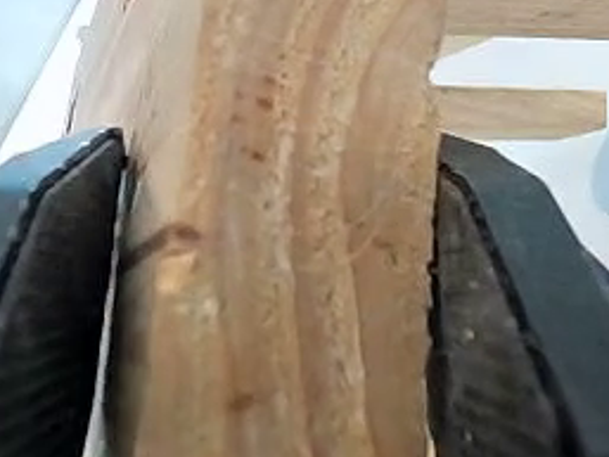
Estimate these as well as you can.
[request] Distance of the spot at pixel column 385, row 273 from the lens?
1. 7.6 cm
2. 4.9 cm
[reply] 1
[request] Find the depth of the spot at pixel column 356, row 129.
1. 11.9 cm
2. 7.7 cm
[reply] 2
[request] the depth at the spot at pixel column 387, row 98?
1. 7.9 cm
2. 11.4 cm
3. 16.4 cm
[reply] 1
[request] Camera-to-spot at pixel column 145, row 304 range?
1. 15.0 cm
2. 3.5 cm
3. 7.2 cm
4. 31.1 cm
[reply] 3
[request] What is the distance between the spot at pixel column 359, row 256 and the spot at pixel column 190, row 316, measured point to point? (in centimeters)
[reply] 1.8 cm
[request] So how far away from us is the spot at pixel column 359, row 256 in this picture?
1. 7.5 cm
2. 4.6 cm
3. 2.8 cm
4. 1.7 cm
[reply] 1
